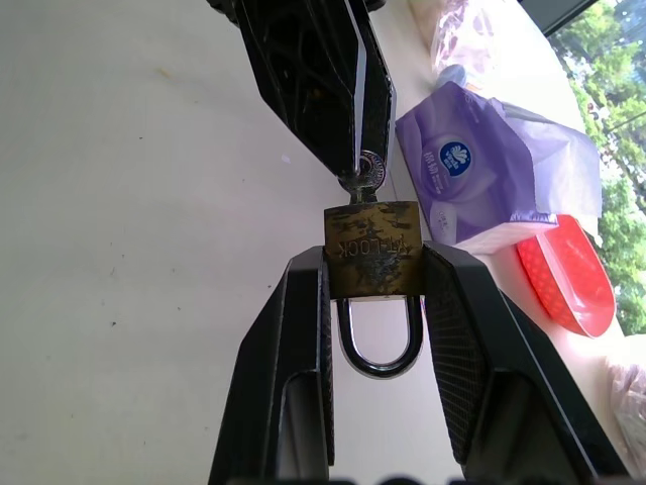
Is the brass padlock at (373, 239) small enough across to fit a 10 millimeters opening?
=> no
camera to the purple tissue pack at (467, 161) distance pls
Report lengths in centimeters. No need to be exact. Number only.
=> 26
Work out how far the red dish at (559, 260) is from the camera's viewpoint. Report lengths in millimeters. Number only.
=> 381
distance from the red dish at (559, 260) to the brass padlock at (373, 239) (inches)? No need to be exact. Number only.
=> 14
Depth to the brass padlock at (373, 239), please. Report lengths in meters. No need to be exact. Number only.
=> 0.10
